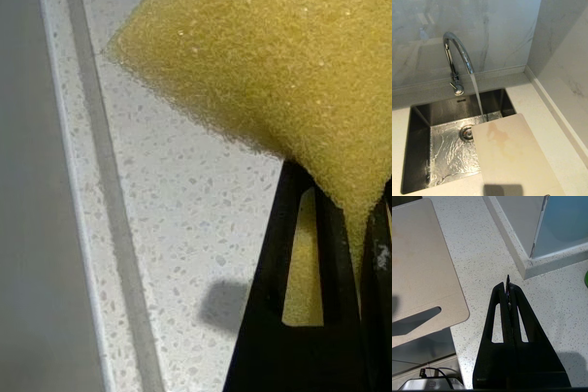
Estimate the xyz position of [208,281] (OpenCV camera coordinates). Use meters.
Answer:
(0.009, 0.045, 0.344)

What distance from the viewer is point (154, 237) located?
1.182ft

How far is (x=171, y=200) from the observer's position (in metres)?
0.37

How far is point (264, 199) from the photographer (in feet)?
1.17

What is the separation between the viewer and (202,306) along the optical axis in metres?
0.34

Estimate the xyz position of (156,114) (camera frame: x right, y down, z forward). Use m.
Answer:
(-0.021, -0.050, 0.390)

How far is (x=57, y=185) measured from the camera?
0.32m

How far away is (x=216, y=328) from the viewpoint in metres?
0.33

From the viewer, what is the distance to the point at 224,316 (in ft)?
1.10

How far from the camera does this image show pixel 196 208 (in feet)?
1.19

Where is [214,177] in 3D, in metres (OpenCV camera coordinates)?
(0.013, -0.011, 0.367)

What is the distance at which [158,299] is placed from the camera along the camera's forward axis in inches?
13.61
